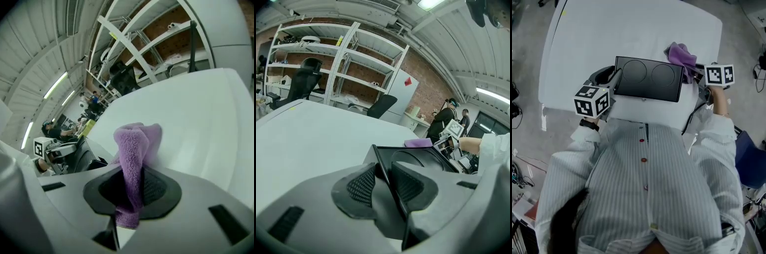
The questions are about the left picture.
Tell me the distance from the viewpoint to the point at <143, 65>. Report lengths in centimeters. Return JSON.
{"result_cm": 106.0}

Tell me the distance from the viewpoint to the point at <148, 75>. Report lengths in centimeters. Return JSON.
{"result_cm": 119.7}

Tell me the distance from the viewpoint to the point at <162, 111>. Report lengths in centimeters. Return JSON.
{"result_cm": 18.3}

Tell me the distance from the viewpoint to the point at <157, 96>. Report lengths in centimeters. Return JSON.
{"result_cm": 23.6}

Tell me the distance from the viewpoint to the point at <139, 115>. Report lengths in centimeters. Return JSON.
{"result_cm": 25.3}

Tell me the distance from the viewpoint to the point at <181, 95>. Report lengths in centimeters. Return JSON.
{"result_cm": 15.9}

